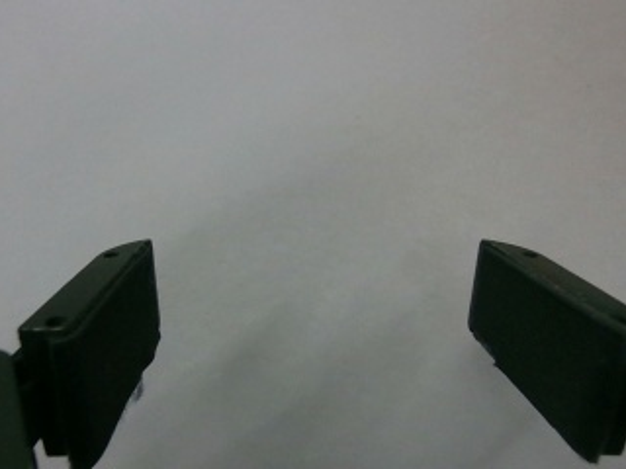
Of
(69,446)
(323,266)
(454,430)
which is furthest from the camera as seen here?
(323,266)

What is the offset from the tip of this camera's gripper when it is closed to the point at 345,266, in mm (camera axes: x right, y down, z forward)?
(8, 4, 22)

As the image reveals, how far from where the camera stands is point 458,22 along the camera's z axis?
190mm

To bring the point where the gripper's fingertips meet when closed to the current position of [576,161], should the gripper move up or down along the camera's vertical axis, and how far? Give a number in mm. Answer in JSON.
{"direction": "up", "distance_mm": 31}

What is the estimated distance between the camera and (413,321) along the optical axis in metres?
0.13

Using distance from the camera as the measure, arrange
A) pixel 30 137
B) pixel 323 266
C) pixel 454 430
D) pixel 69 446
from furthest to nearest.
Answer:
pixel 30 137
pixel 323 266
pixel 454 430
pixel 69 446

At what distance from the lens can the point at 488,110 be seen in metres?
0.16

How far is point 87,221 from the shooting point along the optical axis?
0.488 ft

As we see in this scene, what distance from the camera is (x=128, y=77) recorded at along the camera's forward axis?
0.612 ft

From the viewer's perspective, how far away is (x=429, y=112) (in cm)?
16.5

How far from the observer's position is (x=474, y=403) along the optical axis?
0.11 metres

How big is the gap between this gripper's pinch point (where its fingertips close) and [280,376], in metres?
0.04

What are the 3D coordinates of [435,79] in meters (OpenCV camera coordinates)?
(0.049, -0.062, 0.174)

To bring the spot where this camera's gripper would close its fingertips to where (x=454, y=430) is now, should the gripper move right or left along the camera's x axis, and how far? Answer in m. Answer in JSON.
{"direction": "right", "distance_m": 0.034}

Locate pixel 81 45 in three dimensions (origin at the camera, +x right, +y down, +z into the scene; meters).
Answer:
(-0.115, -0.094, 0.201)

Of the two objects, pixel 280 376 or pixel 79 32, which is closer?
pixel 280 376

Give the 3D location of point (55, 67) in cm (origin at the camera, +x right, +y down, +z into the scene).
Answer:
(-12.4, -8.1, 19.4)

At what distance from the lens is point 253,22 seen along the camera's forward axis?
201 mm

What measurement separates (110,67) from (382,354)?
175 mm

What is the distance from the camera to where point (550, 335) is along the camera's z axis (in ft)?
0.25

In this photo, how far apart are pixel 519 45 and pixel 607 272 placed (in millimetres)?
102

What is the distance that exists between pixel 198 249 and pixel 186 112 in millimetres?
66

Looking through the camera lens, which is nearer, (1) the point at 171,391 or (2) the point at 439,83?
(1) the point at 171,391

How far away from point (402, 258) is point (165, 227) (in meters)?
0.08

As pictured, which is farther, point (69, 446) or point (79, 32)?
point (79, 32)
